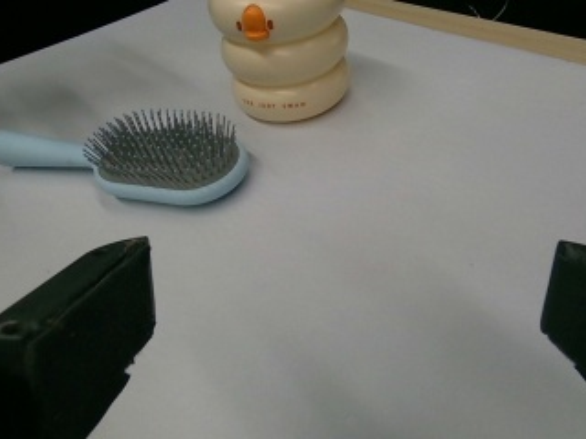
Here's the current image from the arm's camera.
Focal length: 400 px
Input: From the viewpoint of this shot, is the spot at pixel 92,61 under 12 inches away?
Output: no
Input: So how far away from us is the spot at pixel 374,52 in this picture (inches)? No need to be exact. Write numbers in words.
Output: sixteen inches
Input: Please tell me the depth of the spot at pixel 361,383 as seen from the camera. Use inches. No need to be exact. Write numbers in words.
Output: seven inches
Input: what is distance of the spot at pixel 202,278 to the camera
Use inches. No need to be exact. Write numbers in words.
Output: nine inches
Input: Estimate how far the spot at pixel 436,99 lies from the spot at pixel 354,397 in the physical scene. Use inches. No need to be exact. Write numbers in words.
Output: ten inches
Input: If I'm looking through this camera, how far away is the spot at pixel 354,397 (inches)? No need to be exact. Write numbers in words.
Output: seven inches
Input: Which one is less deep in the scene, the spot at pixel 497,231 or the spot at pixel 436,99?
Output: the spot at pixel 497,231
